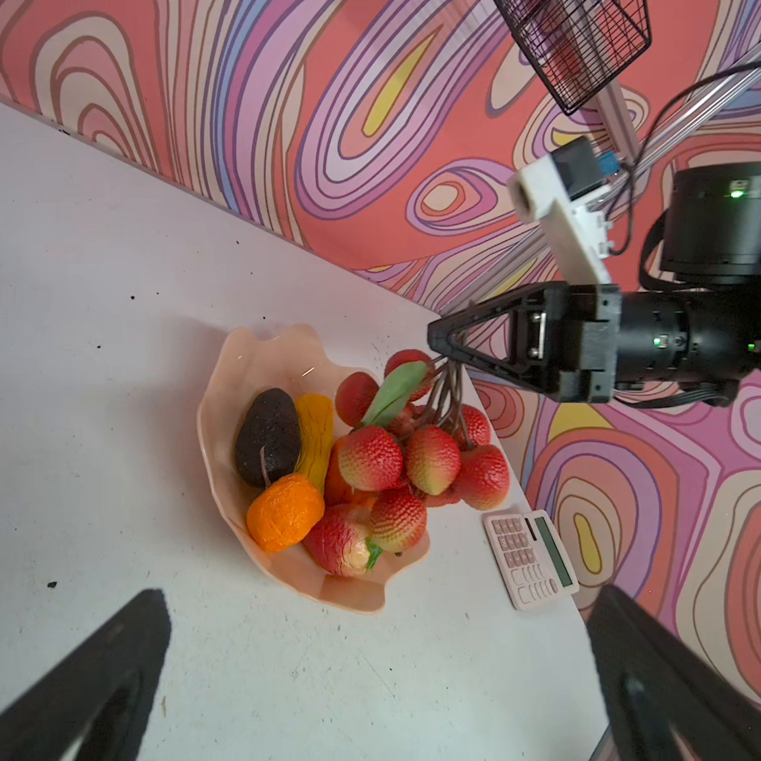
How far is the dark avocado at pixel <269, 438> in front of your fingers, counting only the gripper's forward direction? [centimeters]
~22.3 cm
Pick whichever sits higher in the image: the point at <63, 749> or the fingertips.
The fingertips
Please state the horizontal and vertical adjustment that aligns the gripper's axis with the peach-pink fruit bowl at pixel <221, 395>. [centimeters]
12.0 cm left, then 8.3 cm down
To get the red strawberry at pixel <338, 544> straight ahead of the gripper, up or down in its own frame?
Down
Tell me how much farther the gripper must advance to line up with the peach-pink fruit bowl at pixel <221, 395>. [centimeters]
~24.5 cm
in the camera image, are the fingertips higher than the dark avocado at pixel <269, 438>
No
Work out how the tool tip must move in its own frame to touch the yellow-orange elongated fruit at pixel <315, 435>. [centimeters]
4.8 cm left, then 13.5 cm down, then 26.7 cm forward
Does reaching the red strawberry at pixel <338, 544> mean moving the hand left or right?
Left
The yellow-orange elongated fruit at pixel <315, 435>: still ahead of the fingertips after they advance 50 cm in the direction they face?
No
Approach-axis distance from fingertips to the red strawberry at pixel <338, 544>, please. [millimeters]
~181 mm
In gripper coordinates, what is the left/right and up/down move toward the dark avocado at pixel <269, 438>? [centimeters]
7.9 cm left, then 10.8 cm down
